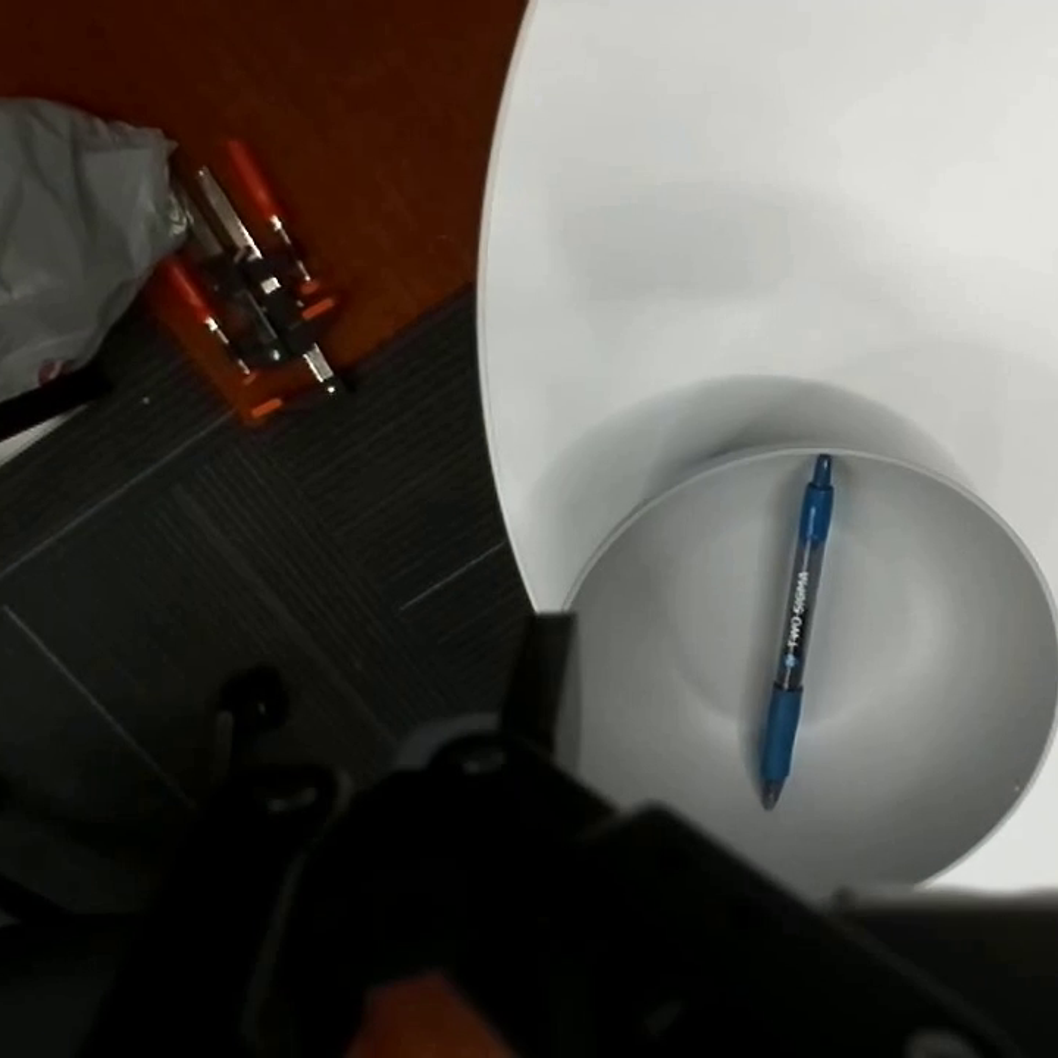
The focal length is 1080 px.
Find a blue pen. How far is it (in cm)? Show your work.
Pixel: (814, 509)
Endpoints: (767, 808), (826, 455)
Apparent span = sqrt((826 - 767)^2 + (808 - 455)^2) = 358 px
Real span: about 13.8 cm
Distance from the camera = focal length * real span / apparent span = 1080 * 13.8 / 358 = 41.6 cm
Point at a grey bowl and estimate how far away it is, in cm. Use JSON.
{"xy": [932, 659], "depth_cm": 40.4}
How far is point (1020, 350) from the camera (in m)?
0.383
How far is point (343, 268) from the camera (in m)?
1.082
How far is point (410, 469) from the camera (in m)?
1.152
